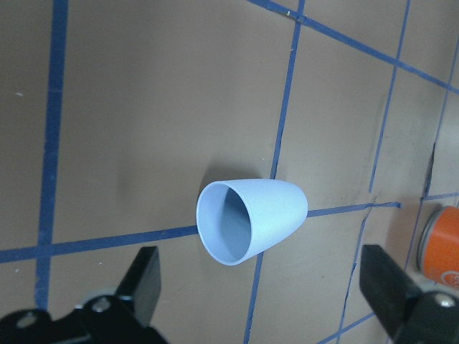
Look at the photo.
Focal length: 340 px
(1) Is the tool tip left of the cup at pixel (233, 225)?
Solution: no
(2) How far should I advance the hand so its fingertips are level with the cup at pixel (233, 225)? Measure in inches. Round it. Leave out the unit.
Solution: 8
